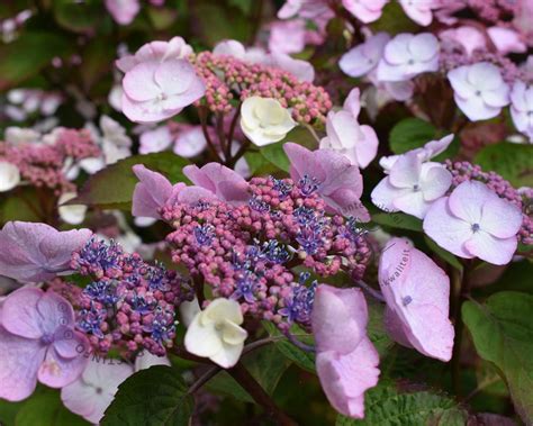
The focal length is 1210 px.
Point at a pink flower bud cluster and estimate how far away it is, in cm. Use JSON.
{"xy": [267, 246], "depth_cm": 40.0}
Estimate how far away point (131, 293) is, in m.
0.394
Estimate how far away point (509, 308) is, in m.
0.499
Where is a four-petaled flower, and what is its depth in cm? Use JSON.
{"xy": [475, 224], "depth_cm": 45.7}
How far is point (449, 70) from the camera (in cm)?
56.7
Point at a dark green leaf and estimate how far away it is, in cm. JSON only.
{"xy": [126, 180], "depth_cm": 52.0}
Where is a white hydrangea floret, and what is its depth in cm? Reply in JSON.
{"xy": [217, 333], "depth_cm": 38.2}
